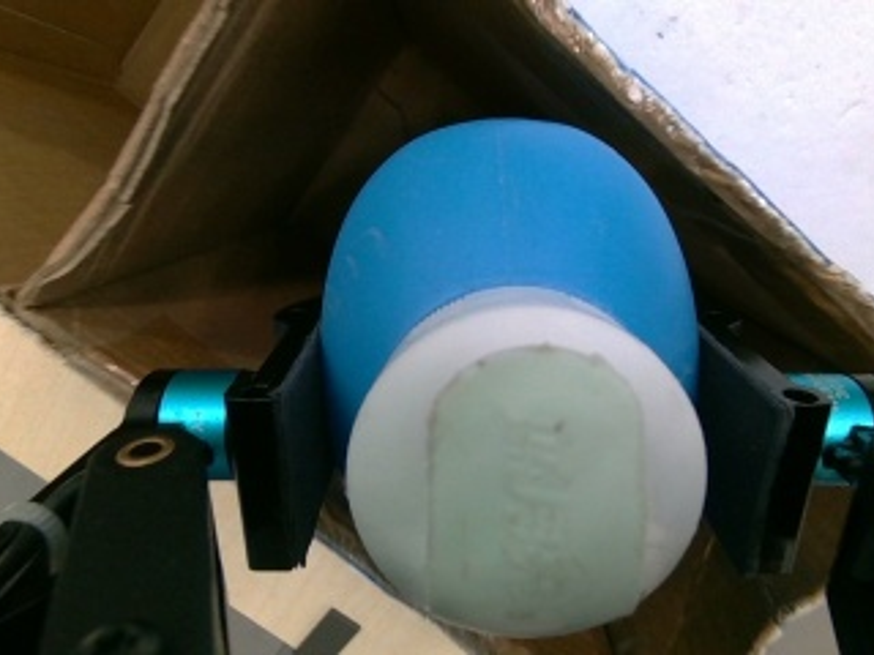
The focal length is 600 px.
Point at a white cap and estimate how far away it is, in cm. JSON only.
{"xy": [525, 451], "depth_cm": 6.2}
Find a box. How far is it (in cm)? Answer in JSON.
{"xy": [107, 140], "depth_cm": 19.7}
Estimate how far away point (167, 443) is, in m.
0.07
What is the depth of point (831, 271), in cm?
9.4
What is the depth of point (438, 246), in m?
0.08
